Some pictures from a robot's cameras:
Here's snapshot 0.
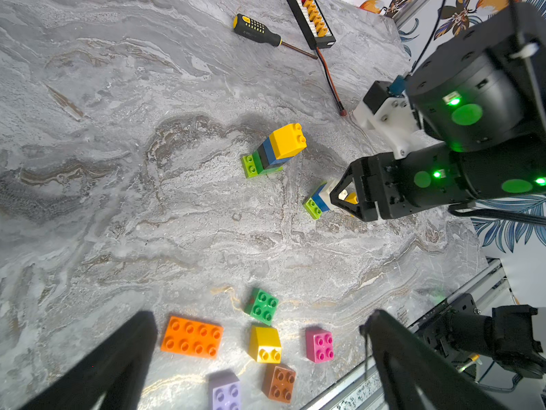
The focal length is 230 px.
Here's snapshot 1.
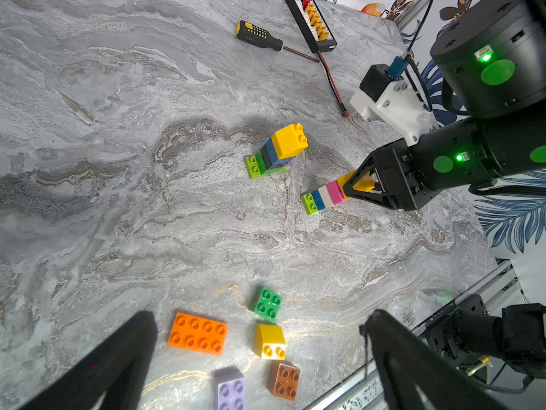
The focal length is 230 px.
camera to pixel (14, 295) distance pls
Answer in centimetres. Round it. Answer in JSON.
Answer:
{"estimate_cm": 21}
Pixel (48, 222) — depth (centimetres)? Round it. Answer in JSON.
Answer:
{"estimate_cm": 23}
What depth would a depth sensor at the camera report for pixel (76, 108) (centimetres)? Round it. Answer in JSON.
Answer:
{"estimate_cm": 27}
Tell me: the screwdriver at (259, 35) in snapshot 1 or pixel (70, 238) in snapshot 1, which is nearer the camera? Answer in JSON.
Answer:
{"estimate": "pixel (70, 238) in snapshot 1"}
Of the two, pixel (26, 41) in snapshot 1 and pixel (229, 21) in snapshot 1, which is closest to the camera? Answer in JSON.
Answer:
{"estimate": "pixel (26, 41) in snapshot 1"}
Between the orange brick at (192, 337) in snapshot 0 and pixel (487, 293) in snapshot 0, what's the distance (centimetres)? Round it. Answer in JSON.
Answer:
{"estimate_cm": 69}
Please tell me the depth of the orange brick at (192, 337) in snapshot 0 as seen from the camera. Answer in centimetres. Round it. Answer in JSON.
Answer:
{"estimate_cm": 26}
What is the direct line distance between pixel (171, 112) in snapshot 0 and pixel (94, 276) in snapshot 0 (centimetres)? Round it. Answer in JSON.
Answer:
{"estimate_cm": 21}
